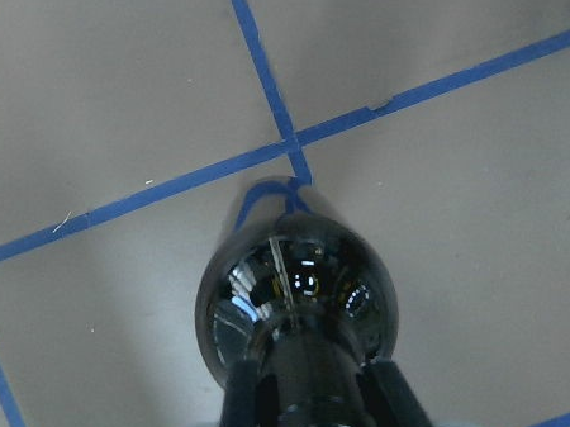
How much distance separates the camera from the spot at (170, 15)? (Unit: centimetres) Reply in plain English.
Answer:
36.6 centimetres, roughly.
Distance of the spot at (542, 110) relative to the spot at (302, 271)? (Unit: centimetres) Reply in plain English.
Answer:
Estimated: 25.6 centimetres.
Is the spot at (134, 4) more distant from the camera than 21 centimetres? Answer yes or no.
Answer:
yes
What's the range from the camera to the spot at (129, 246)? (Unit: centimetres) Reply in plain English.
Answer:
The camera is 38.7 centimetres from the spot at (129, 246).
